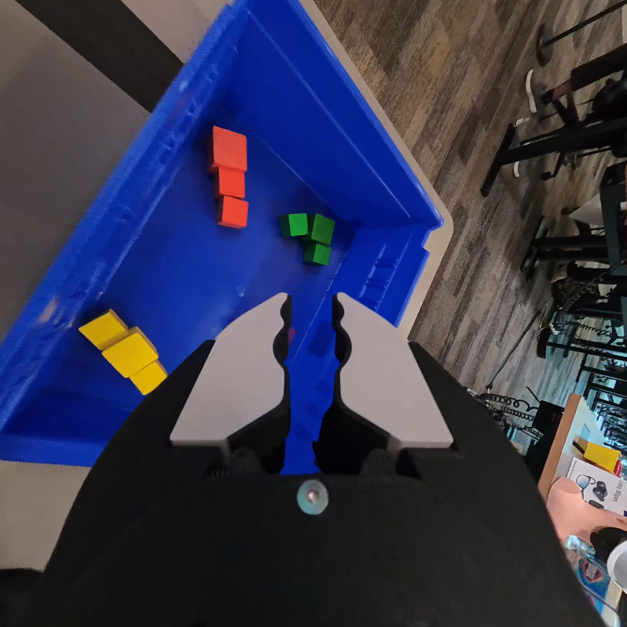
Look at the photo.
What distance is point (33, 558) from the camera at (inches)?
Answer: 7.8 inches
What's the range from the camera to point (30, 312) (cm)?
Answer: 10.4 centimetres
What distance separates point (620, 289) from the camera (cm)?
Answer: 209.6 centimetres
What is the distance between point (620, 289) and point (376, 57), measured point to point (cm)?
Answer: 254.0 centimetres
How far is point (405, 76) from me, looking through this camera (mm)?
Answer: 1262 millimetres
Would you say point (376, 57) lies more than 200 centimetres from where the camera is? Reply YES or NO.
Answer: NO
